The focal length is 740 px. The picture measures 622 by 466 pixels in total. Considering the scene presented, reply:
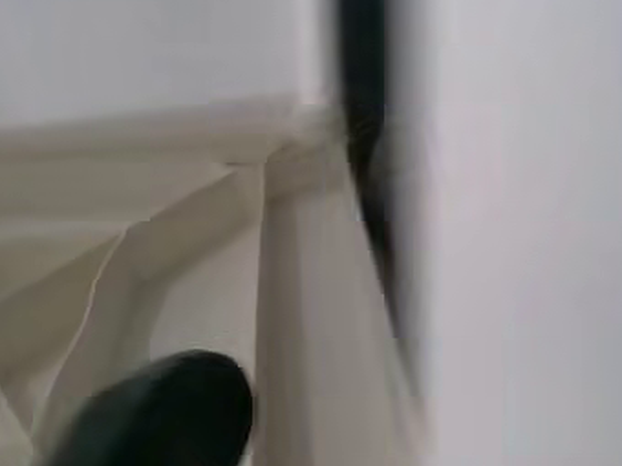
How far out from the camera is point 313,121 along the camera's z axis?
0.523 metres

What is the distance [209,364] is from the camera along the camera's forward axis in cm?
9.8

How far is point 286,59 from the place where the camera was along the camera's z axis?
0.529 meters

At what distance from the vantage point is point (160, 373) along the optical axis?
3.59 inches

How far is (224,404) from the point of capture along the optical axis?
0.307 ft

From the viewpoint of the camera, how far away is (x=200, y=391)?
0.090 metres

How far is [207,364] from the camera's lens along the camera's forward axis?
98mm
